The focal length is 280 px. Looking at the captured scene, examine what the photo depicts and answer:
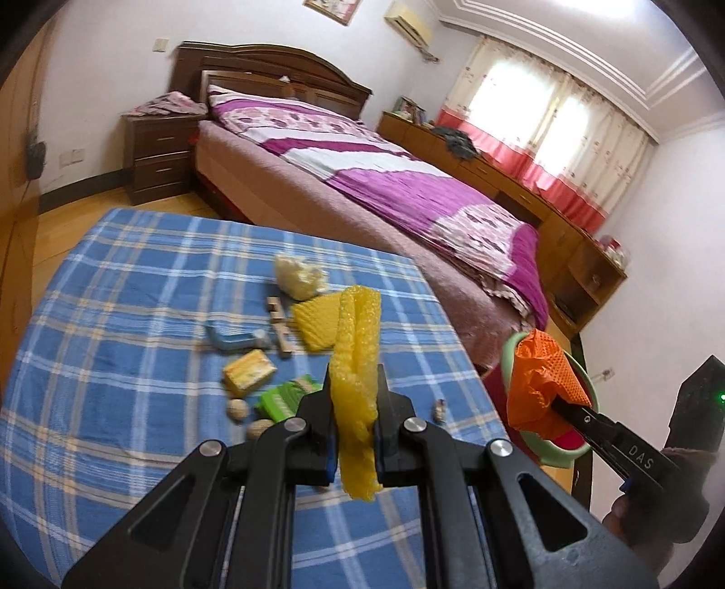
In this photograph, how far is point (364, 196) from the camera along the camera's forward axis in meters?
0.937

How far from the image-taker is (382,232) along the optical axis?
2.839 feet

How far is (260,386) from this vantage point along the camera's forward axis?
0.230m

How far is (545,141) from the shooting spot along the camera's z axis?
2.285 m

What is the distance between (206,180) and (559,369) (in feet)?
5.592

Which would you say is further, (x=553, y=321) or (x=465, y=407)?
(x=553, y=321)

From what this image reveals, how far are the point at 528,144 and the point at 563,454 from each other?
3.382 meters

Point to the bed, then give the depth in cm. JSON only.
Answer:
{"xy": [384, 181], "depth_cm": 104.3}

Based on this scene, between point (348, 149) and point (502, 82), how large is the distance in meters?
2.621

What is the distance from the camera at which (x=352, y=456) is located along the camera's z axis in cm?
8.5

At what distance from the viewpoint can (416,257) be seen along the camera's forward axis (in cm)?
82.8

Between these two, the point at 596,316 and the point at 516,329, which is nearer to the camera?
the point at 516,329

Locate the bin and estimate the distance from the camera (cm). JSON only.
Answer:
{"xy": [562, 457], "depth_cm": 26.9}

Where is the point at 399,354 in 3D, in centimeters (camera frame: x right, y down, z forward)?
(4.9, 6.7, 33.2)

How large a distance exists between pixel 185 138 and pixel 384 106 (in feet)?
8.645

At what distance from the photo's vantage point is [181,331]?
0.769 feet

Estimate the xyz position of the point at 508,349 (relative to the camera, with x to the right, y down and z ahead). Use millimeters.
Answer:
(230, 76, 383)

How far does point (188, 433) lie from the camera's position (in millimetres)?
172

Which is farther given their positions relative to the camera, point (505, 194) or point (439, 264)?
point (505, 194)
